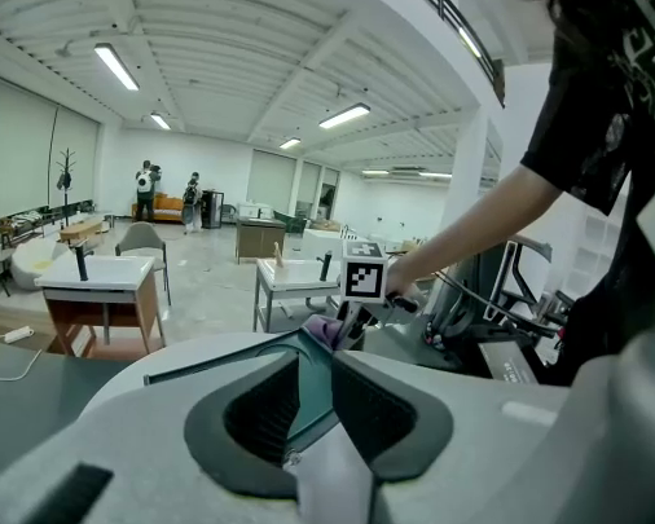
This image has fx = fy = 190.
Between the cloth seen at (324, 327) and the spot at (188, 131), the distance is 5.98 m.
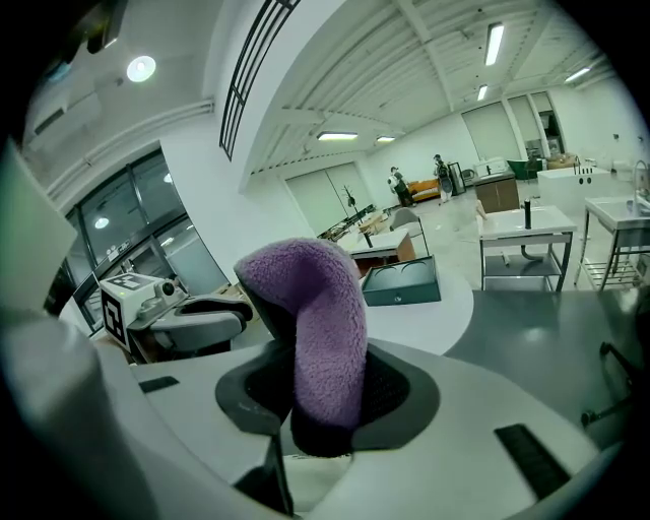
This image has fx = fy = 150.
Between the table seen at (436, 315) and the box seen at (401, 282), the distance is 0.14 m.
